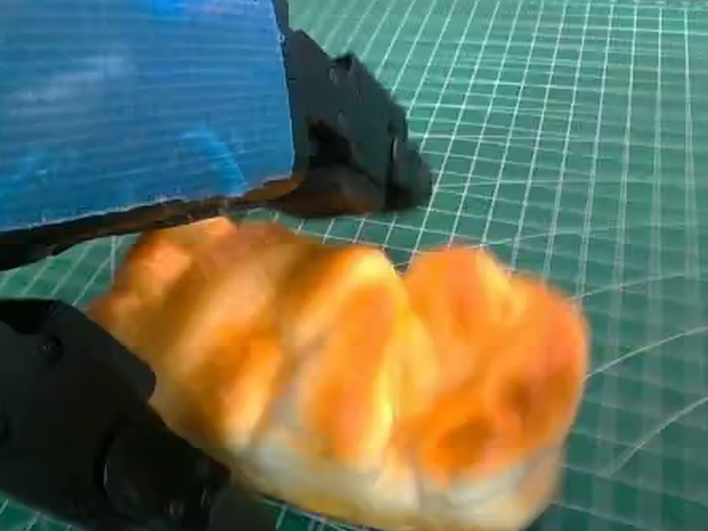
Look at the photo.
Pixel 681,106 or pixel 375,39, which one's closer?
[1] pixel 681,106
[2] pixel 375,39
[1]
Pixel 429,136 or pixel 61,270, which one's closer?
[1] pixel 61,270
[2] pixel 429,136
[1]
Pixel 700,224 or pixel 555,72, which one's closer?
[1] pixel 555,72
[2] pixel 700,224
[2]
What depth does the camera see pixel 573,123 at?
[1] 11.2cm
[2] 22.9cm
[2]
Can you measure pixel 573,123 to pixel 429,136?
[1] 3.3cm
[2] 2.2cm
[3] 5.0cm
[3]
